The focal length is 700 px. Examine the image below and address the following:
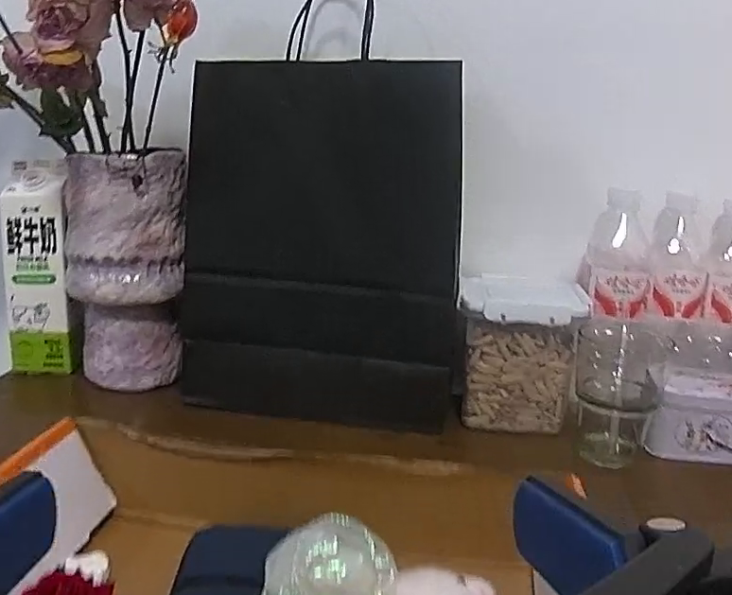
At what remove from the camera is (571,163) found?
0.677 meters

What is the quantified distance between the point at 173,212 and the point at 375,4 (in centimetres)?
29.4

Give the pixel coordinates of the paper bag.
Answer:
[322,236]

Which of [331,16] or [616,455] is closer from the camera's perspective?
[616,455]

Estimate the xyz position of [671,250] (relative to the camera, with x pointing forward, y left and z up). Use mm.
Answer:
(652, -303, 47)

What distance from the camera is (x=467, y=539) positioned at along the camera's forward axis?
420 mm

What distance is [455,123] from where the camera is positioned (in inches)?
22.55

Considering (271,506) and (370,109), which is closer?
(271,506)

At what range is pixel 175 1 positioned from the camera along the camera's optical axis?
54.5 cm

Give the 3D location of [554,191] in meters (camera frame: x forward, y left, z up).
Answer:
(0.686, -0.191, 0.106)

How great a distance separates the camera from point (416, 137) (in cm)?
58.6

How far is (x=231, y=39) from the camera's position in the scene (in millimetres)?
705

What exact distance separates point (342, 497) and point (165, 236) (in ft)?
1.145

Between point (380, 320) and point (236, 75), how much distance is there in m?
0.258

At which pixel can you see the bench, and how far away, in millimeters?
(712, 486), 532 millimeters

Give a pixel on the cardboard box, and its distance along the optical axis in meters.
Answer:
(334, 477), 0.424 meters

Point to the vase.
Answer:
(126,273)

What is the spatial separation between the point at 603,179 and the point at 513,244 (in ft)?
0.379

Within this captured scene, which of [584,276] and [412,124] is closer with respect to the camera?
[412,124]

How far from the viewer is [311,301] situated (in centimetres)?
63.5

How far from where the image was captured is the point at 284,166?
619 millimetres
